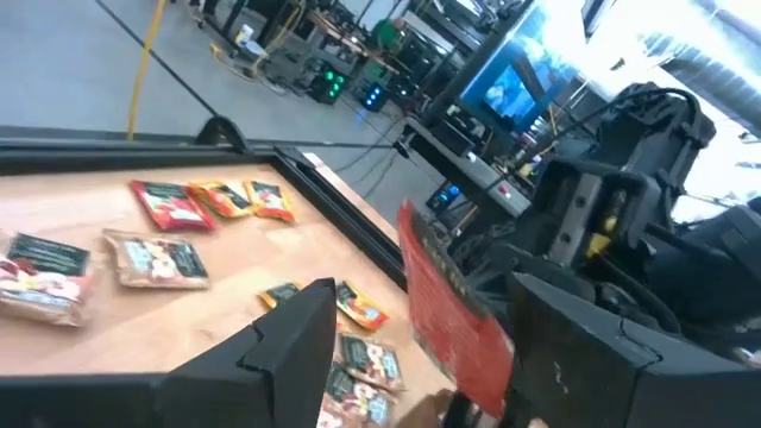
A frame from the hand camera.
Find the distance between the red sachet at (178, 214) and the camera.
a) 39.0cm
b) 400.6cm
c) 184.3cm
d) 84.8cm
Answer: a
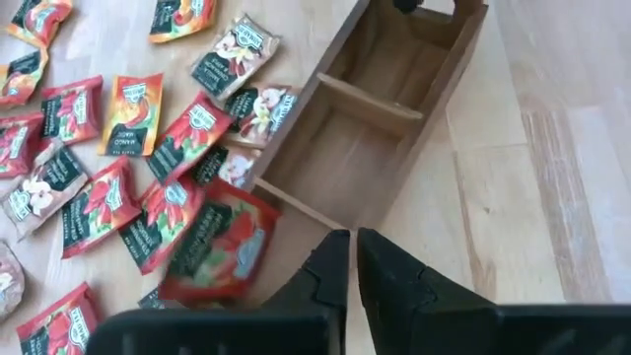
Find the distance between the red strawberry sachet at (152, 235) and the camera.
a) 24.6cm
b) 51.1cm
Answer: a
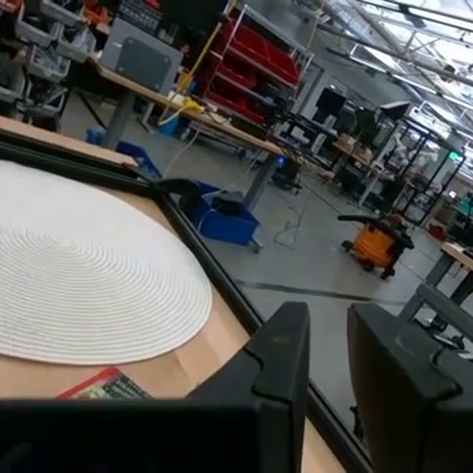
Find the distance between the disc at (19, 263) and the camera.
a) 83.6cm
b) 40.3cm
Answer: b
